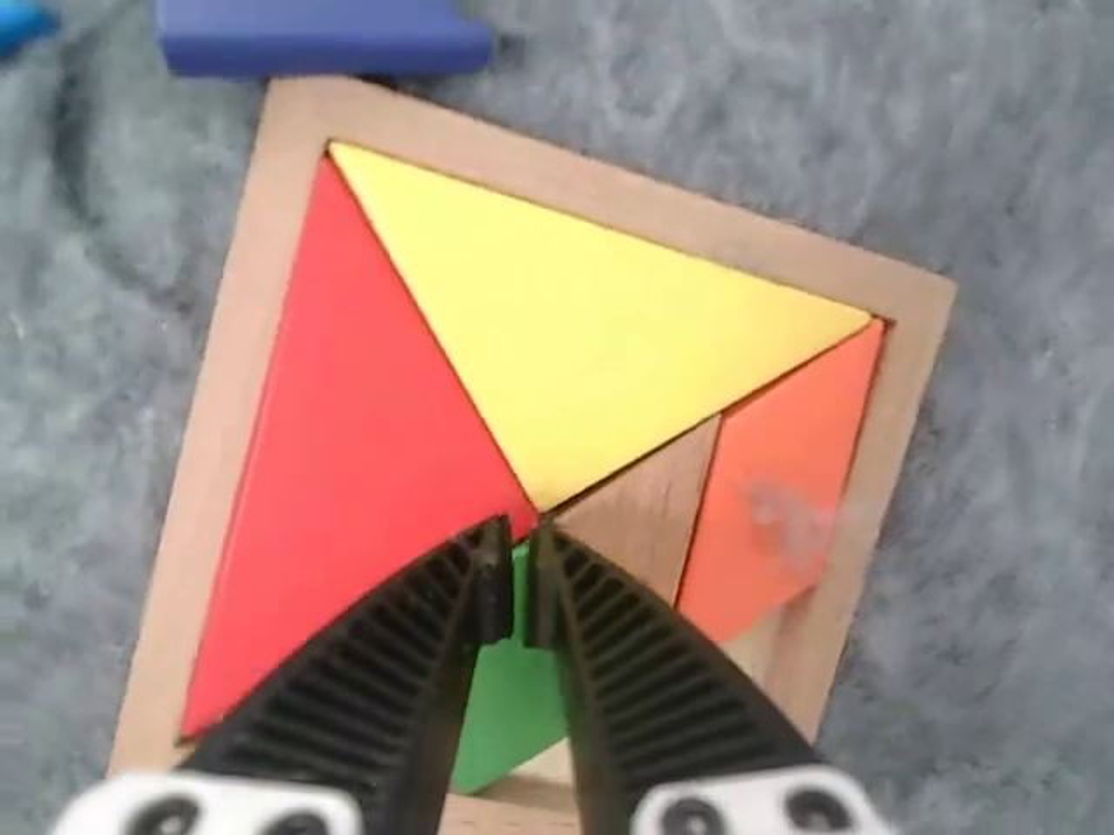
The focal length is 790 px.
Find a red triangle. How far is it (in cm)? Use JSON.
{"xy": [373, 456], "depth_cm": 13.9}
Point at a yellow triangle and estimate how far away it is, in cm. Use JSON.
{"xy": [594, 340], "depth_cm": 14.4}
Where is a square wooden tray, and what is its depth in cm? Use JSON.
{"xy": [791, 653], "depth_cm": 15.9}
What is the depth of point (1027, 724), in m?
0.169
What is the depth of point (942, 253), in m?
0.156
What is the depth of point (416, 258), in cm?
13.7
